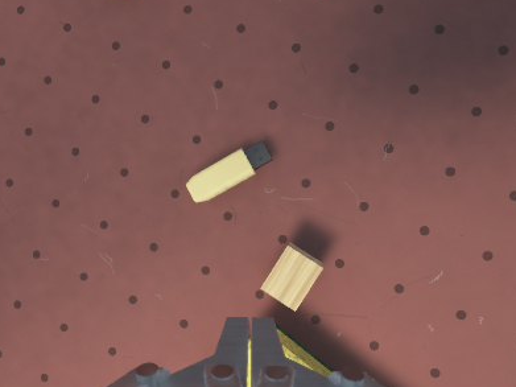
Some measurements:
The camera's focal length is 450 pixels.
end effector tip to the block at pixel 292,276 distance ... 111 mm.
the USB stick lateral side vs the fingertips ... Left.
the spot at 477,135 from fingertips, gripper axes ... Right: 118 mm, then up: 38 mm, then forward: 136 mm.
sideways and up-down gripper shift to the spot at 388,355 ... Right: 75 mm, then down: 77 mm.
